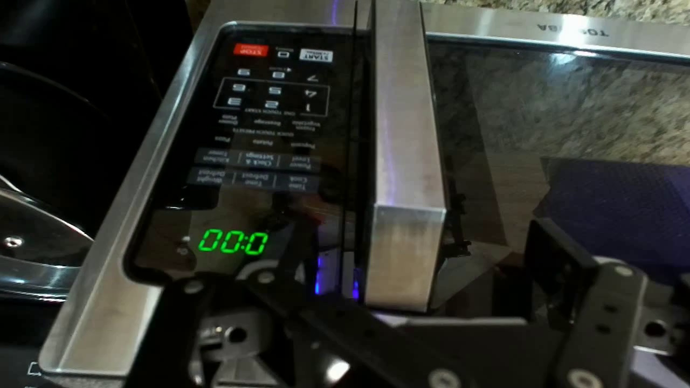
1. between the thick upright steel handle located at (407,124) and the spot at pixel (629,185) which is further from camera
The spot at pixel (629,185)
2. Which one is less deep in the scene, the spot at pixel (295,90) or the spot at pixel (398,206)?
The spot at pixel (398,206)
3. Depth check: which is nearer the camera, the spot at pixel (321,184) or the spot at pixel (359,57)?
The spot at pixel (321,184)
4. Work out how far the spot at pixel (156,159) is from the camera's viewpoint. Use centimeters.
Roughly 18 cm
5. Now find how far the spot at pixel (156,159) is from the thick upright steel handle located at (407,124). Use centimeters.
Roughly 11 cm
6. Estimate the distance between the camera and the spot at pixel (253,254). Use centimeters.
Roughly 16 cm
